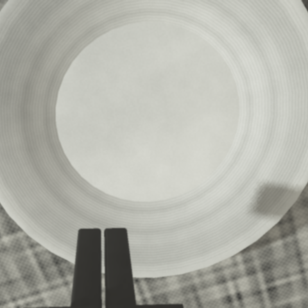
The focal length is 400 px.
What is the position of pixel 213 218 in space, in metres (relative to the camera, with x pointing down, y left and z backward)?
(0.032, -0.030, -0.206)

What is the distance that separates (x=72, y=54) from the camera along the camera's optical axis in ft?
0.584

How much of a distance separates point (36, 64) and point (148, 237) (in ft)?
0.331

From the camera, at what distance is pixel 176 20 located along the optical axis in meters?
0.179

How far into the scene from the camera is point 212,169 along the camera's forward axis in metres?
0.206

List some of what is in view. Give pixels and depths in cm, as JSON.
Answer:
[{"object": "plate", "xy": [151, 122], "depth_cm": 19.4}]

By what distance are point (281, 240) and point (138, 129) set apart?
104 millimetres

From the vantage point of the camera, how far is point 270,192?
0.199m

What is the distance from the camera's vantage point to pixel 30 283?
0.221 meters

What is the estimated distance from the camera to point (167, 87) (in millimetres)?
189

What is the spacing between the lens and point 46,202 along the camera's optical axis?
19.1 cm

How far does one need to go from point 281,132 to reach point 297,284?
10.0cm

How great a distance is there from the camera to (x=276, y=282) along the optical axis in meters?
0.239

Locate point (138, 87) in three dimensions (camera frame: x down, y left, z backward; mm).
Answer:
(-31, 7, -187)

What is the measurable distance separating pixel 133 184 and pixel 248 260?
0.270 ft
